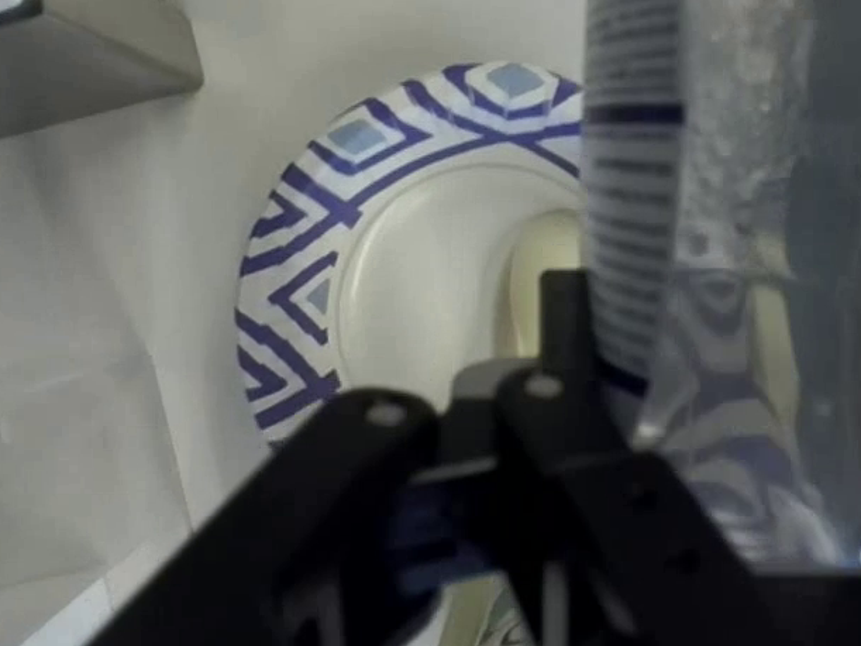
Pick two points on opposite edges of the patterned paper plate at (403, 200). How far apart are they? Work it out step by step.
Physical size ~ 13.2 cm
Edge pixels: (273, 442), (509, 62)
Size in the image = sqrt((509 - 273)**2 + (442 - 62)**2) = 447 px
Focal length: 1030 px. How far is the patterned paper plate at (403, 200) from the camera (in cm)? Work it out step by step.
Depth = focal length * physical size / size in the image = 1030 * 13.2 / 447 = 30.4 cm
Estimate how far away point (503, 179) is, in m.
0.337
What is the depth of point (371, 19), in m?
0.340
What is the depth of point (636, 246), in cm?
14.0
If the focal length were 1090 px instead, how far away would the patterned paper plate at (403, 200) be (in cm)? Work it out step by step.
Depth = focal length * physical size / size in the image = 1090 * 13.2 / 447 = 32.2 cm
